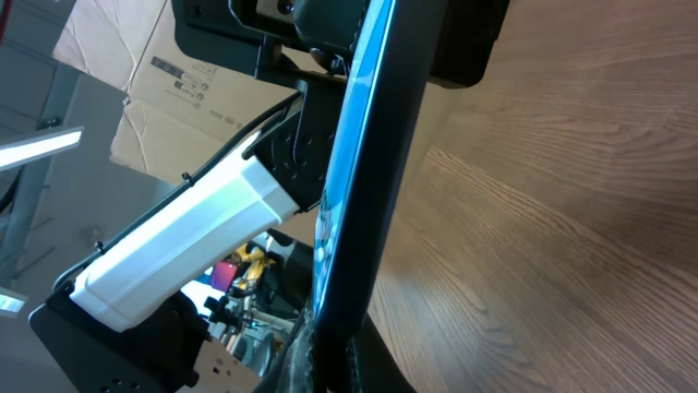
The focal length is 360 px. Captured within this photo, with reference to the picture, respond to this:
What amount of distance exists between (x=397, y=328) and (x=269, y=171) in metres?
0.546

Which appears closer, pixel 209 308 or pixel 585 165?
pixel 585 165

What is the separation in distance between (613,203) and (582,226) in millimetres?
40

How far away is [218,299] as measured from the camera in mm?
2516

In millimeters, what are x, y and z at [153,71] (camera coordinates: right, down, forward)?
(-416, -265, 758)

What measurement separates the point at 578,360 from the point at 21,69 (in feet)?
13.057

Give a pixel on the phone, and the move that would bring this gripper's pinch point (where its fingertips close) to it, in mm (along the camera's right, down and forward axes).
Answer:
[365,154], offset (4, -42, -34)

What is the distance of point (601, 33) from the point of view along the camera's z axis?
1.696ft

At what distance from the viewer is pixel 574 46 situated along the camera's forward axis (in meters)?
0.558

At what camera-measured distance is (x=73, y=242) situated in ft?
11.624

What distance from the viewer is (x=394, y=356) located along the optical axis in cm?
64.3

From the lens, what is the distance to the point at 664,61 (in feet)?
1.328

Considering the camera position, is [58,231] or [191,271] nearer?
[191,271]

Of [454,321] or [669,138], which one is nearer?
[669,138]

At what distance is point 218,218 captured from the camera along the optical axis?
24.4cm

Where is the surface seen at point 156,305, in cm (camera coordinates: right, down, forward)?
(-14.6, 8.5, 27.1)

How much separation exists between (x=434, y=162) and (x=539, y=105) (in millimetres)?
290

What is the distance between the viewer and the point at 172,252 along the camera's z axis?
0.832 ft
